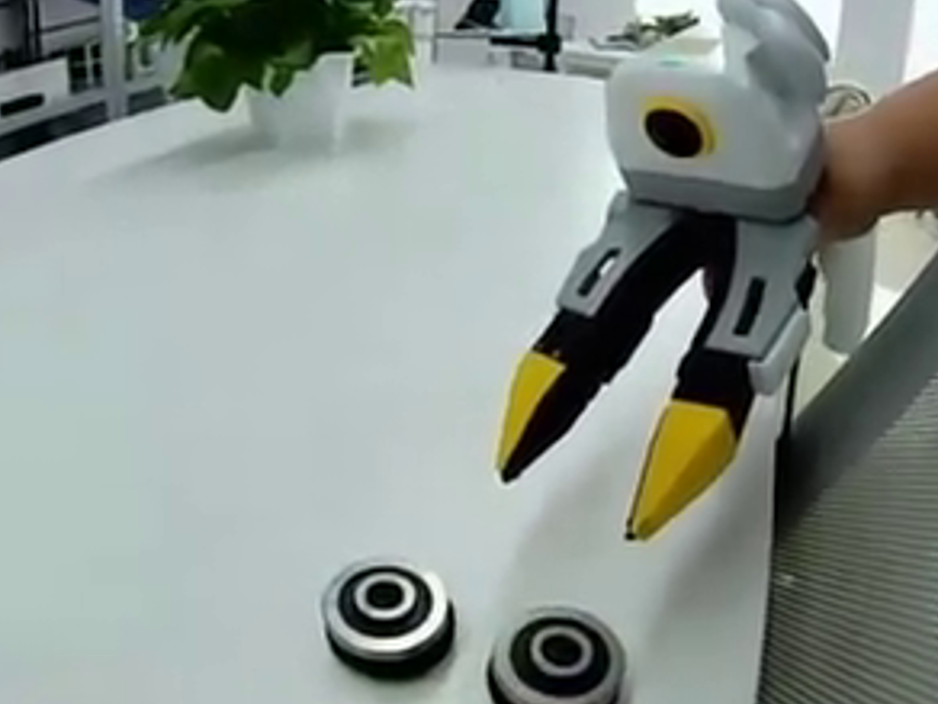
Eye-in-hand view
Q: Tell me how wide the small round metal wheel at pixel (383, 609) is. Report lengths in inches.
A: 1.7 inches
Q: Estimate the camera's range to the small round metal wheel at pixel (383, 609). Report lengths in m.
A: 0.215 meters
